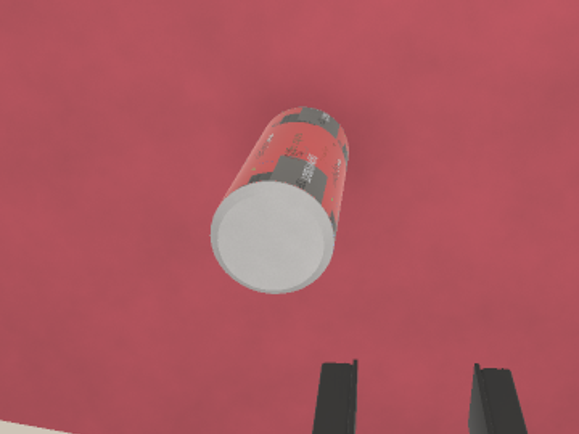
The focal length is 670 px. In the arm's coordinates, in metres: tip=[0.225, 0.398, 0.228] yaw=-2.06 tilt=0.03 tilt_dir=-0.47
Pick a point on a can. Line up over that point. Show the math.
Can: pixel (283, 204)
Spot straight below the gripper: (395, 99)
Offset right in the image ≈ -0.048 m
Offset up in the image ≈ -0.014 m
Image right, in the arm's axes = (cos(yaw), sin(yaw)) = (cos(-2.06), sin(-2.06)) = (-0.470, -0.883)
Image up, in the arm's axes = (-sin(yaw), cos(yaw)) = (0.883, -0.470)
Move = offset right * image right + offset up * image up = -0.048 * (-0.470, -0.883) + (-0.014) * (0.883, -0.470) = (0.010, 0.049) m
Goal = tip + move = (0.225, 0.398) + (0.010, 0.049) = (0.235, 0.447) m
Distance to move = sqrt(0.010^2 + 0.049^2) = 0.050 m
Already lined up (within 0.02 m)? 0.050 >= 0.02, so no
